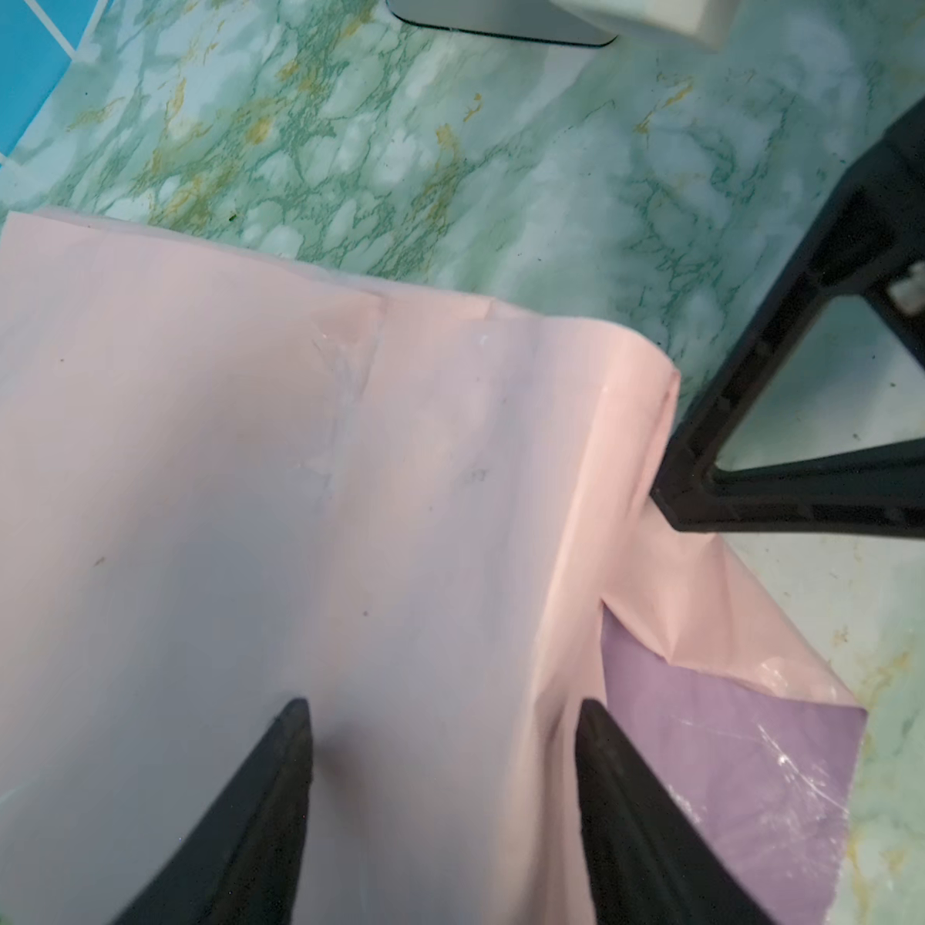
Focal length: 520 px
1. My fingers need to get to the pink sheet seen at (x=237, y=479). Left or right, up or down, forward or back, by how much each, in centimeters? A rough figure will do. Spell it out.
Four centimetres to the left, three centimetres up, three centimetres forward
